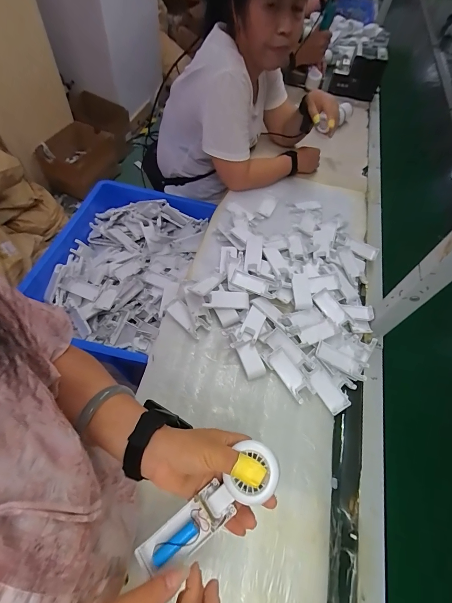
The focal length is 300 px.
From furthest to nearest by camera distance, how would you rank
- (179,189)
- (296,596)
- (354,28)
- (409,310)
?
(354,28) → (179,189) → (409,310) → (296,596)

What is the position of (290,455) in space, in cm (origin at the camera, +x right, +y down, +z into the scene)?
(11.0, 26.2, 50.3)

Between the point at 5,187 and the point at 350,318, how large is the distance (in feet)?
4.957

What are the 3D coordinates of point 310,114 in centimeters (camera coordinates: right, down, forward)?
(22.4, -49.6, 78.3)

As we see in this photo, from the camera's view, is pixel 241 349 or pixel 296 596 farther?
pixel 241 349

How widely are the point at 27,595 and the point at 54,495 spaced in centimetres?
5.7

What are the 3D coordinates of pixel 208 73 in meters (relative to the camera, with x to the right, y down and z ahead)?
(-0.042, -0.561, 0.726)

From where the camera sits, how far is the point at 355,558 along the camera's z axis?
441 mm

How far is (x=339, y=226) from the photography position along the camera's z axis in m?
0.771

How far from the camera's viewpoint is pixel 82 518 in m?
0.247

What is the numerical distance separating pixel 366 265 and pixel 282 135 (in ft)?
1.697

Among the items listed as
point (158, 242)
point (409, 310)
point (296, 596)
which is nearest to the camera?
point (296, 596)

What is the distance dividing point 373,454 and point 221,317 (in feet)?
1.215

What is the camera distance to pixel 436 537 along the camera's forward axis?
612 mm

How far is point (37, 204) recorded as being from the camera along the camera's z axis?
1.500 metres

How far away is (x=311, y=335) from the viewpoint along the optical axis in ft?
1.971

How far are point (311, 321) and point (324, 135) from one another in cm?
75.7

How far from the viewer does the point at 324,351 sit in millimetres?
586

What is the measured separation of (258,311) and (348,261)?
0.900 ft

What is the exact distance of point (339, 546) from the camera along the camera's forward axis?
446 millimetres

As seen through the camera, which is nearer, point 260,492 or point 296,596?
point 260,492

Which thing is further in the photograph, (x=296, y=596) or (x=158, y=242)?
(x=158, y=242)

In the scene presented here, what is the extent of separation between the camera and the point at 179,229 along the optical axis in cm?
90.3
